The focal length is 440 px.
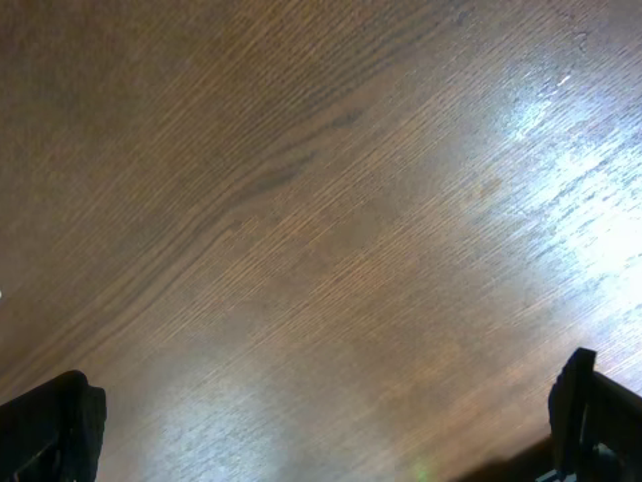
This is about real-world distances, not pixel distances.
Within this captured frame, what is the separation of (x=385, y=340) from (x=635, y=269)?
178 millimetres

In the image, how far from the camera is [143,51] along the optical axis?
225 millimetres

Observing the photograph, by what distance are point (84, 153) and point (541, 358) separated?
34.4 centimetres

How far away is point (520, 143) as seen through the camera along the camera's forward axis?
0.260 meters

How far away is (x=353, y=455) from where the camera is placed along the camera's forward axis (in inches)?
14.40

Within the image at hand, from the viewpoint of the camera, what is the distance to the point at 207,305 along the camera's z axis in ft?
0.963

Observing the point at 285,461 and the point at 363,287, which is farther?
the point at 285,461

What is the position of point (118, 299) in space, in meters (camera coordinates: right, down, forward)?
(-0.137, 0.039, 0.287)

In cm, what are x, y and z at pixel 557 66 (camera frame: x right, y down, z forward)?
(13.0, -9.6, 24.2)

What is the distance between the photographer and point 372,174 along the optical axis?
262mm

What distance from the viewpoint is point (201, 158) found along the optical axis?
0.822 feet

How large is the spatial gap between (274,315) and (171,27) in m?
0.186

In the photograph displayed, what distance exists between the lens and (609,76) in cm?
24.7

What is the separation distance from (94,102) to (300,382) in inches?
9.16

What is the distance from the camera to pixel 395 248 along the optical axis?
284mm

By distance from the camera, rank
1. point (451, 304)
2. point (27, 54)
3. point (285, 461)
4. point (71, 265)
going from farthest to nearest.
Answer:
point (285, 461) > point (451, 304) > point (71, 265) > point (27, 54)

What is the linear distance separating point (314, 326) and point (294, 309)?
0.020m

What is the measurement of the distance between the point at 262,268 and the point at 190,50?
136 mm

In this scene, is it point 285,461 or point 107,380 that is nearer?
point 107,380

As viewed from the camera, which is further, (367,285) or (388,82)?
(367,285)

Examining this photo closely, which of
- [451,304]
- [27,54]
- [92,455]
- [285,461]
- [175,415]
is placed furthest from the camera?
[285,461]

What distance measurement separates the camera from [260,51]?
22.8 centimetres

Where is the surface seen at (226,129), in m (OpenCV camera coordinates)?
(-0.054, -0.063, 0.244)
